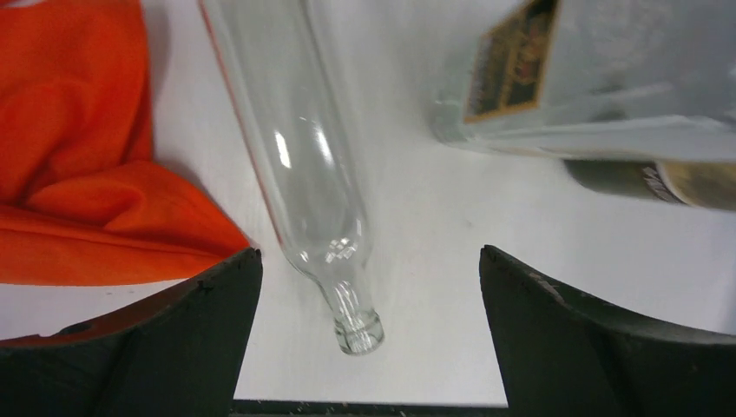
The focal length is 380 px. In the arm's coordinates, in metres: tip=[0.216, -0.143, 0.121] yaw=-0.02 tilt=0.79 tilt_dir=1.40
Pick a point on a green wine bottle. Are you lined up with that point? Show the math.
Green wine bottle: pixel (696, 184)
Going straight down, the gripper lands at: (346, 220)
Gap right in the image: about 0.161 m
Gap up in the image: about 0.027 m
Image right, in the arm's axes = (cos(yaw), sin(yaw)) = (cos(-0.02), sin(-0.02)) = (1.000, -0.020)
Image up, in the arm's axes = (-sin(yaw), cos(yaw)) = (0.020, 1.000)
Move = gap right * image right + gap up * image up = 0.161 * (1.000, -0.020) + 0.027 * (0.020, 1.000) = (0.162, 0.024) m
Target = tip + move = (0.216, -0.143) + (0.162, 0.024) = (0.378, -0.119) m
Length of the move = sqrt(0.162^2 + 0.024^2) = 0.164 m
Lined up (within 0.02 m)? 0.164 >= 0.02, so no
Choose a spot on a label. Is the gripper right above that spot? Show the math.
Label: pixel (507, 82)
Going straight down, the gripper lands at: (346, 220)
Gap right in the image: about 0.059 m
Gap up in the image: about 0.070 m
Image right, in the arm's axes = (cos(yaw), sin(yaw)) = (cos(-0.02), sin(-0.02)) = (1.000, -0.020)
Image up, in the arm's axes = (-sin(yaw), cos(yaw)) = (0.020, 1.000)
Move = gap right * image right + gap up * image up = 0.059 * (1.000, -0.020) + 0.070 * (0.020, 1.000) = (0.060, 0.069) m
Target = tip + move = (0.216, -0.143) + (0.060, 0.069) = (0.276, -0.074) m
Length of the move = sqrt(0.060^2 + 0.069^2) = 0.091 m
Lined up (within 0.02 m)? 0.091 >= 0.02, so no
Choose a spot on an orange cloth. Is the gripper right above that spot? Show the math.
Orange cloth: pixel (108, 223)
Going straight down, the gripper lands at: (346, 220)
Gap right in the image: about -0.138 m
Gap up in the image: about 0.005 m
Image right, in the arm's axes = (cos(yaw), sin(yaw)) = (cos(-0.02), sin(-0.02)) = (1.000, -0.020)
Image up, in the arm's axes = (-sin(yaw), cos(yaw)) = (0.020, 1.000)
Move = gap right * image right + gap up * image up = -0.138 * (1.000, -0.020) + 0.005 * (0.020, 1.000) = (-0.138, 0.008) m
Target = tip + move = (0.216, -0.143) + (-0.138, 0.008) = (0.078, -0.135) m
Length of the move = sqrt((-0.138)^2 + 0.008^2) = 0.138 m
Lined up (within 0.02 m)? 0.138 >= 0.02, so no
